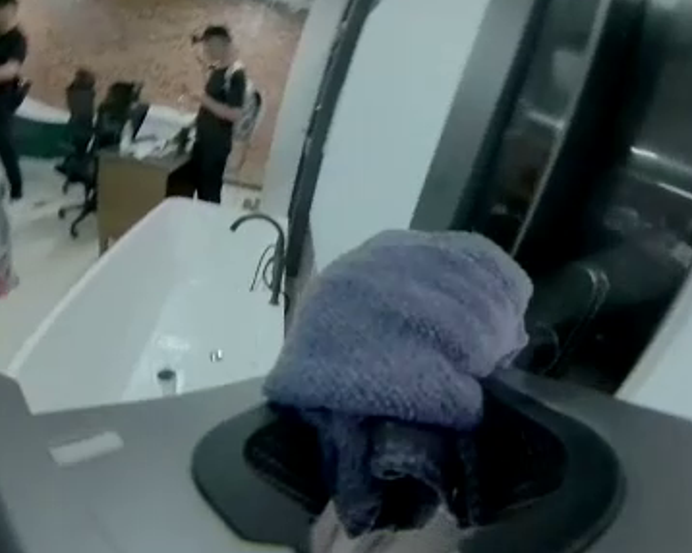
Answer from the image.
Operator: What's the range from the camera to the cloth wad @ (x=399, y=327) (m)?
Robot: I'd estimate 0.080 m.
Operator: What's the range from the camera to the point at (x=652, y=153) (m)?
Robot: I'd estimate 0.085 m.
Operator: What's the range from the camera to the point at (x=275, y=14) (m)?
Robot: I'd estimate 2.645 m.
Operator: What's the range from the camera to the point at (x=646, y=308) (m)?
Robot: I'd estimate 0.096 m.
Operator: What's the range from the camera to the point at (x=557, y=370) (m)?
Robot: I'd estimate 0.141 m.
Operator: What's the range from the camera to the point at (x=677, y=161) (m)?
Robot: I'd estimate 0.074 m.
